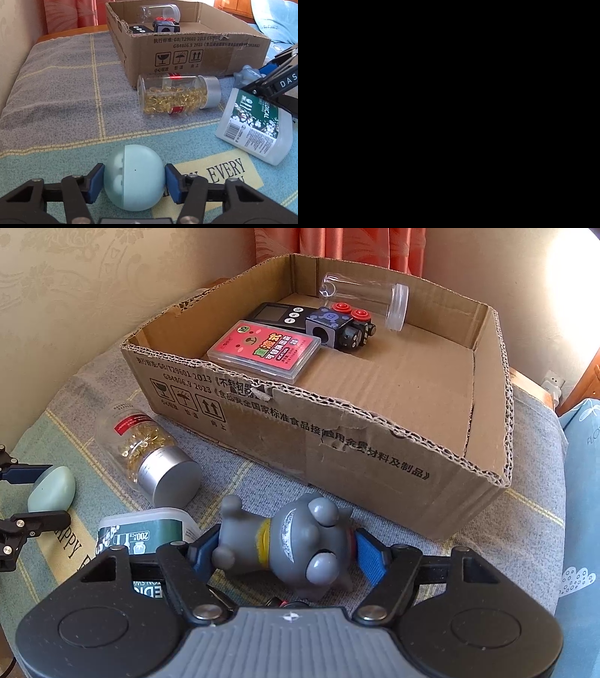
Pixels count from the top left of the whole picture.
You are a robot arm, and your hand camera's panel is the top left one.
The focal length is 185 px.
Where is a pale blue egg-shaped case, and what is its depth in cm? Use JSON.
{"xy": [135, 178], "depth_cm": 12.8}
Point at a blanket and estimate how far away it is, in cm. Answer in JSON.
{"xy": [63, 81], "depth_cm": 24.3}
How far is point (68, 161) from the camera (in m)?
0.169
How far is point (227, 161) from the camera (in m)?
0.171
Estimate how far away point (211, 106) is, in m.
0.203
